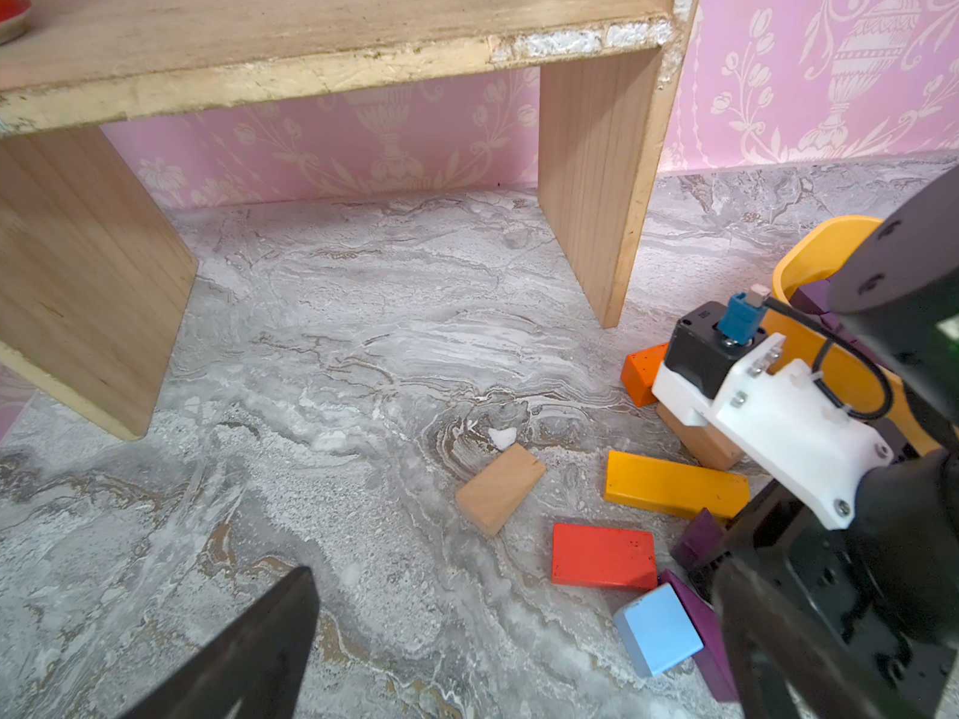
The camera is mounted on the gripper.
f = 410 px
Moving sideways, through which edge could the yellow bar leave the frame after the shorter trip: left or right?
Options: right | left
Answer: right
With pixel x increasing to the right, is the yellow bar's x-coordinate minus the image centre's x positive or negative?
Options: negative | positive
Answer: positive
